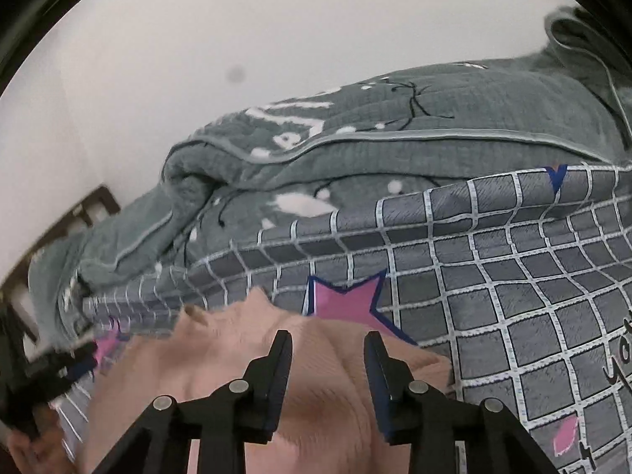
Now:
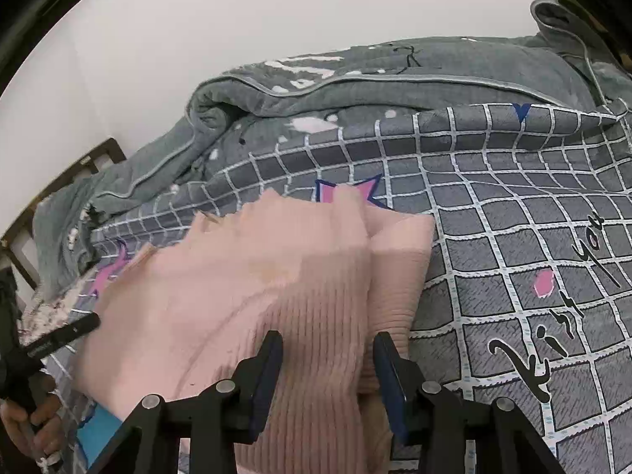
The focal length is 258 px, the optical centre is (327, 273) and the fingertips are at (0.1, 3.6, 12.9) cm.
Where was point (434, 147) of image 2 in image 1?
[450, 231]
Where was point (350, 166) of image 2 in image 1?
[348, 257]
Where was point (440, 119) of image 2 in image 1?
[459, 200]
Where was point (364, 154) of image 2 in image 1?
[364, 243]
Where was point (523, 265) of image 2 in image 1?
[546, 415]
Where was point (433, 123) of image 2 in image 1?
[450, 206]
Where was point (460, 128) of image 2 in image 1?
[484, 209]
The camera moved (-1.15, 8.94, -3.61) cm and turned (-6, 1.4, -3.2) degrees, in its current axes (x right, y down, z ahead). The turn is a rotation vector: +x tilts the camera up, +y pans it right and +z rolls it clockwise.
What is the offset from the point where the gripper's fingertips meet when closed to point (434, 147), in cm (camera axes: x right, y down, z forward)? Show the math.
Match in image 1: (450, 231)
Lens distortion: too large to triangulate
Estimated depth: about 25.0 cm
Right of the camera: about 12.2 cm
Down from the camera: about -14.4 cm
Offset = (right, down, depth) - fingertips = (12.2, -14.4, 25.0) - (0.1, 3.6, 12.9) = (12.1, -18.0, 12.1) cm
Between the fingers? no
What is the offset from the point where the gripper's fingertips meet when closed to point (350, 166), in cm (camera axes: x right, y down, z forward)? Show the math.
Match in image 1: (348, 257)
Lens distortion: too large to triangulate
Estimated depth: about 29.7 cm
Right of the camera: about 2.9 cm
Down from the camera: about -13.1 cm
Offset = (right, down, depth) - fingertips = (2.9, -13.1, 29.7) - (0.1, 3.6, 12.9) = (2.8, -16.7, 16.8) cm
Between the fingers? no
